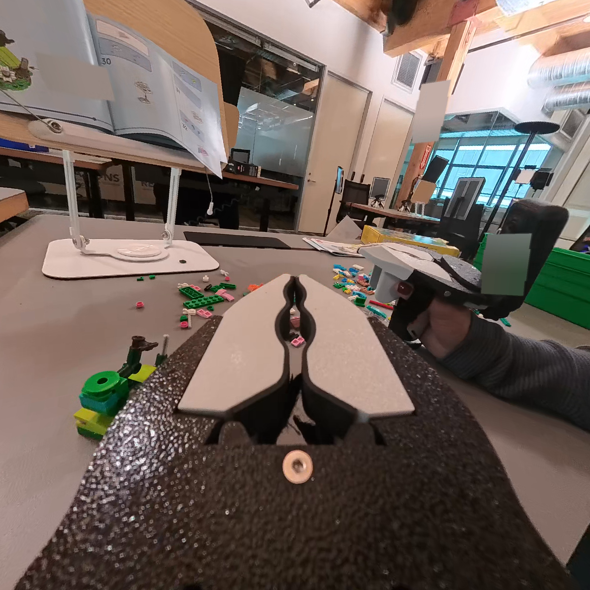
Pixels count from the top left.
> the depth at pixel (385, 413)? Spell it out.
six centimetres
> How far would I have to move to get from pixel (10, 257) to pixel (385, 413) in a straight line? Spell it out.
forty-nine centimetres
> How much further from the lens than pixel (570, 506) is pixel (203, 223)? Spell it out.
one hundred fifty-six centimetres
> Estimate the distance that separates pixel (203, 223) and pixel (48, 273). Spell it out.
one hundred fifty-four centimetres
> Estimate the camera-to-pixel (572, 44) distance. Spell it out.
three hundred seventy-three centimetres
